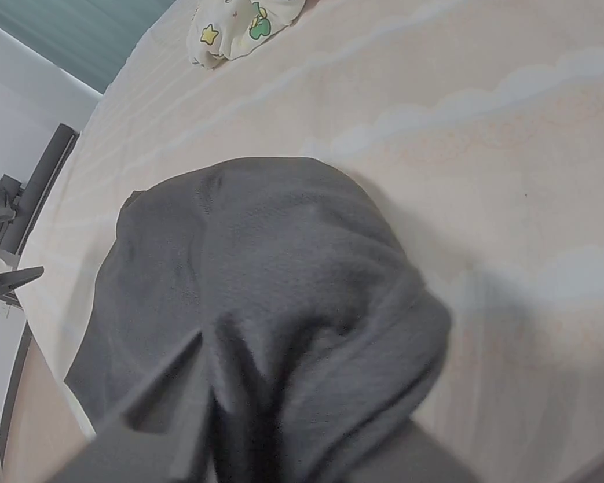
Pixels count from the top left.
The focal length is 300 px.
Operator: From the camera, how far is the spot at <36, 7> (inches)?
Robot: It's 47.3 inches away.
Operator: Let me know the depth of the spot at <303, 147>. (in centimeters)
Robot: 17.2 centimeters, roughly.
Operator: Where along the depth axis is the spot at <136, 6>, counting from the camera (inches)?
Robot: Maybe 52.1 inches.
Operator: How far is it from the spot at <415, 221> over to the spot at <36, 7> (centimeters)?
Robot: Roughly 277.6 centimeters.
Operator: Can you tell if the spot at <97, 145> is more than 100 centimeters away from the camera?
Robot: nope
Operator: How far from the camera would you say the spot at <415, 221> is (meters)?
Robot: Its depth is about 0.120 meters.
